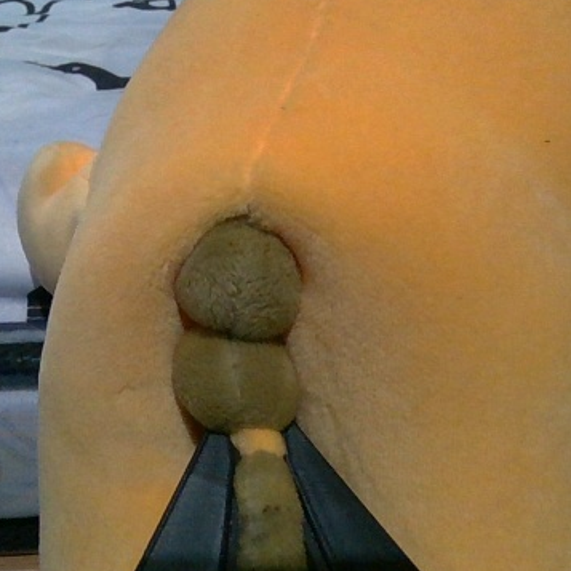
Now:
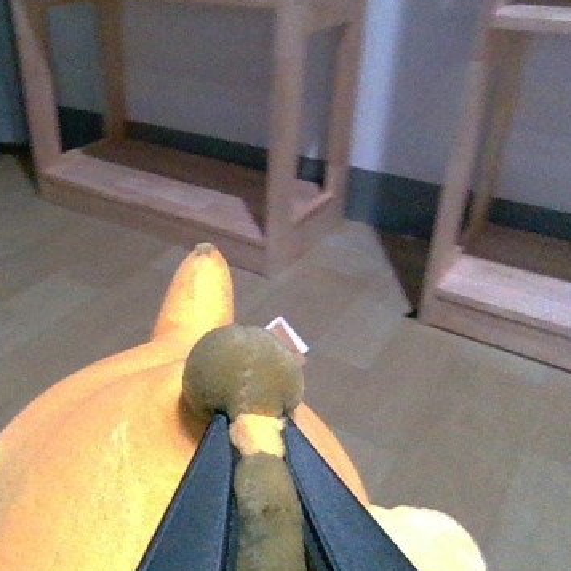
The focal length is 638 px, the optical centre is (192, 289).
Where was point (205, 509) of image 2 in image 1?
on the gripper
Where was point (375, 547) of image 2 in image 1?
on the gripper
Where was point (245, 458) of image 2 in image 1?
on the gripper
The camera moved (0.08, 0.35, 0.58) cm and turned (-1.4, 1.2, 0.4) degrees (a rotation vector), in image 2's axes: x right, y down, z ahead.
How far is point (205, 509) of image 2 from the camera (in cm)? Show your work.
Match in image 1: it moves with the camera, so can't triangulate
Depth by eye ≈ 7.6 cm
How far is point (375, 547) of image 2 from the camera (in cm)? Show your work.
Match in image 1: it moves with the camera, so can't triangulate
Depth by eye ≈ 7.0 cm
